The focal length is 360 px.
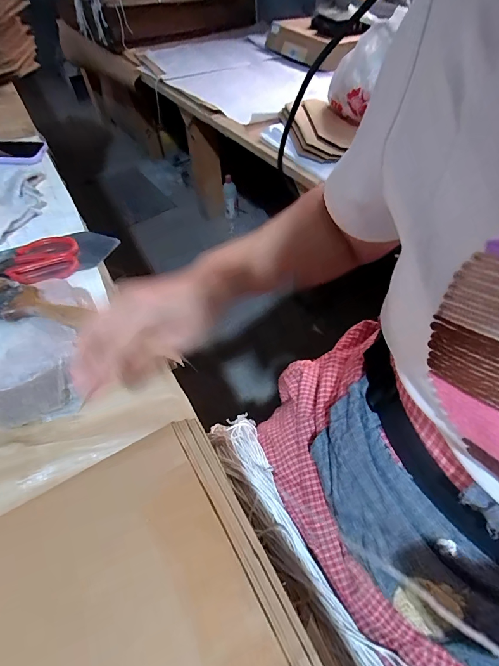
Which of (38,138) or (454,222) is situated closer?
(454,222)

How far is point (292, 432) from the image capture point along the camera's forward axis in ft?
1.464

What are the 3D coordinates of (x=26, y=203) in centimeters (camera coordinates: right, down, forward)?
(-37.5, -21.8, 60.2)

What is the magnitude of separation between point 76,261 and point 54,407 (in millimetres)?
258

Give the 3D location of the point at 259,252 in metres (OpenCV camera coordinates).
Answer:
(0.010, -0.078, 0.349)

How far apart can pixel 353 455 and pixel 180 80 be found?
5.310 ft

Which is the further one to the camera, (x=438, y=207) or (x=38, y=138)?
(x=38, y=138)

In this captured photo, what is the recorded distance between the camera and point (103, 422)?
1.196ft

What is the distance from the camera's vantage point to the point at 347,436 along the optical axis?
1.057 ft

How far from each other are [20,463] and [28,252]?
32.9cm

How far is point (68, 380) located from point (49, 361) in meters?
0.025

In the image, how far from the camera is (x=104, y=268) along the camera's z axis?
51.6 centimetres

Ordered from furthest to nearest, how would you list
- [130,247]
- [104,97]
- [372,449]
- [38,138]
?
[104,97]
[130,247]
[38,138]
[372,449]

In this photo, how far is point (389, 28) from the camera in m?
0.865

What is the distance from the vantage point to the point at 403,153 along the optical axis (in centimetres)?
20.9

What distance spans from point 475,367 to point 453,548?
0.152 metres

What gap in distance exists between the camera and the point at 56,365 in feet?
1.109

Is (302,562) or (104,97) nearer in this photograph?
(302,562)

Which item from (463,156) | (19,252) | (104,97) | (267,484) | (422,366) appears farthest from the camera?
(104,97)

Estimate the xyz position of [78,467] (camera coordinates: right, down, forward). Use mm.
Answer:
(-161, 126, 336)

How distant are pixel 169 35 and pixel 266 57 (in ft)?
2.103

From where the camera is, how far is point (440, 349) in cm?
19.8

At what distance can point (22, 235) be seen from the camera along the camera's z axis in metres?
0.578
